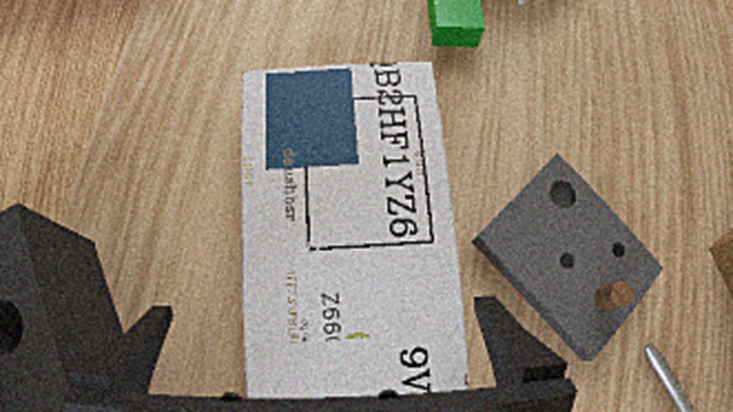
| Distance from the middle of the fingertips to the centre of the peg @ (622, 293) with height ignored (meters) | 0.113 |
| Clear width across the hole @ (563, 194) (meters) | 0.012 |
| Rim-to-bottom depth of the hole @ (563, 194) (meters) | 0.006 |
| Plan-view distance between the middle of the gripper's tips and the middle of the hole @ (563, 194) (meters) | 0.109 |
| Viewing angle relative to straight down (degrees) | 17 |
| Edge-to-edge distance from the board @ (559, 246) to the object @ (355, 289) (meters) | 0.011 |
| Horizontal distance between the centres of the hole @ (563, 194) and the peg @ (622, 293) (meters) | 0.047 |
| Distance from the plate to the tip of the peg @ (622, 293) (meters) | 0.015 |
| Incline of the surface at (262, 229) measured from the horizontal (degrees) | 0 |
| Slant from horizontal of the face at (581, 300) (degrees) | 0 |
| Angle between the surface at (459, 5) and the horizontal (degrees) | 0 |
